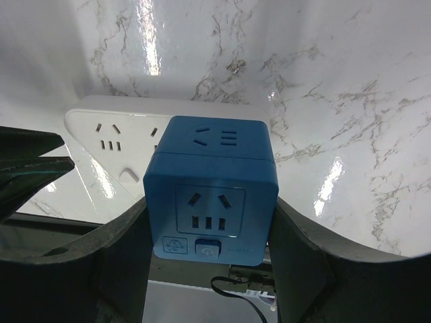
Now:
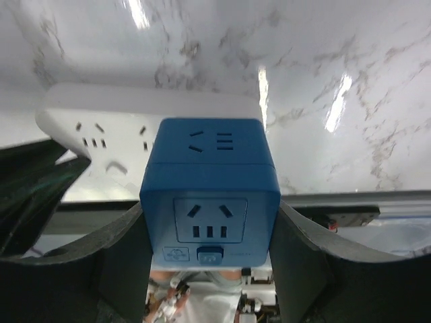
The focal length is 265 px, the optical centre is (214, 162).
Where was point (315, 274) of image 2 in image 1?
on the gripper
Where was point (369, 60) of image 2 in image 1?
[385, 107]
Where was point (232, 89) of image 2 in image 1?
[261, 113]
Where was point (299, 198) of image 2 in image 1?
hidden
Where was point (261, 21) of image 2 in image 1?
[302, 53]
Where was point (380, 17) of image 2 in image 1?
[398, 68]
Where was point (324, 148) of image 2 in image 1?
[332, 194]
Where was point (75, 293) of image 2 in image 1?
on the gripper
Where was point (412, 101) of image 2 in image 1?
[417, 155]
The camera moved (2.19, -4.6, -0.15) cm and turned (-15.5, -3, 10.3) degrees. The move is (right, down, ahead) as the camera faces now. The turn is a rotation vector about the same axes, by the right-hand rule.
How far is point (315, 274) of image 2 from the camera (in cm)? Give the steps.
In image 1: it moves with the camera, so can't triangulate
Depth ≈ 7.3 cm
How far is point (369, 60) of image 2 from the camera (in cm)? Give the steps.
In image 1: (385, 107)
Lens distortion: small
With the camera's turn undone = (385, 107) rotated by (15.5, 3, -10.3) degrees = (406, -16)
Shift in y = -16 − 60 = -76 px
Pixels from centre = -16 − 162 = -178 px
Depth = (focal length × move down − pixels from centre × move ahead) / shift = (265 × (-4.6) − (-178) × (-0.15)) / (-76) = (-1219 − 26.7) / (-76) = -1245.7 / (-76) = 16.4 cm
